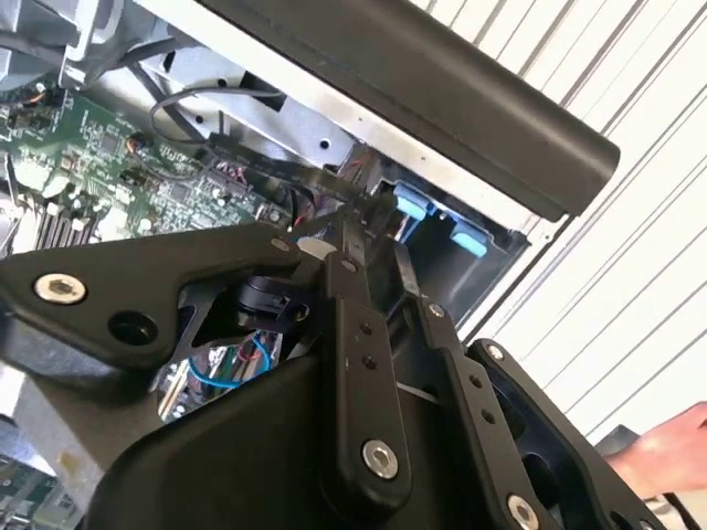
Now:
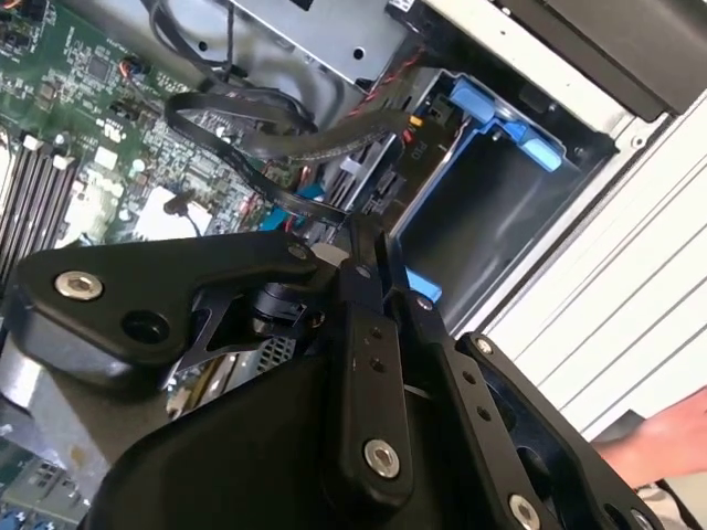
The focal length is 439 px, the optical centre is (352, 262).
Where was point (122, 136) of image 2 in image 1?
[131, 198]
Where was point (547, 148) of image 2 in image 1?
[476, 238]
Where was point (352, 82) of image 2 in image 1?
[321, 167]
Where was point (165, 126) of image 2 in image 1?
[167, 189]
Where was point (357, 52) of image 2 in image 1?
[323, 143]
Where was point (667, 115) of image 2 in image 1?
[568, 216]
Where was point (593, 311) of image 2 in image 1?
[569, 342]
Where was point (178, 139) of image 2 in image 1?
[179, 200]
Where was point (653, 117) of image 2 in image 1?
[556, 218]
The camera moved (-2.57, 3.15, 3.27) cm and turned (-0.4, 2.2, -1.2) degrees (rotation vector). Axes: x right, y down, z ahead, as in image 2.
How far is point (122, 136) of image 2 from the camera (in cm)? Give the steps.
Match in image 1: (131, 198)
Lens distortion: small
With the camera's turn undone = (131, 198) rotated by (0.4, -2.2, 1.2) degrees = (111, 189)
Shift in y = 189 - 136 = 53 px
Pixels from centre = 189 - 262 = -73 px
Depth = (focal length * move down - pixels from centre * move ahead) / shift = (439 * 3.15 - (-73) * 3.27) / 53 = (1382.85 - (-238.71)) / 53 = 1621.56 / 53 = 30.6 cm
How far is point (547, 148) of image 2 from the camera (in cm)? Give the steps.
Match in image 1: (476, 238)
Lens distortion: small
With the camera's turn undone = (476, 238) rotated by (0.4, -2.2, 1.2) degrees = (459, 238)
Shift in y = 238 - 148 = 90 px
Pixels from centre = 238 - 262 = -24 px
Depth = (focal length * move down - pixels from centre * move ahead) / shift = (439 * 3.15 - (-24) * 3.27) / 90 = (1382.85 - (-78.48)) / 90 = 1461.33 / 90 = 16.2 cm
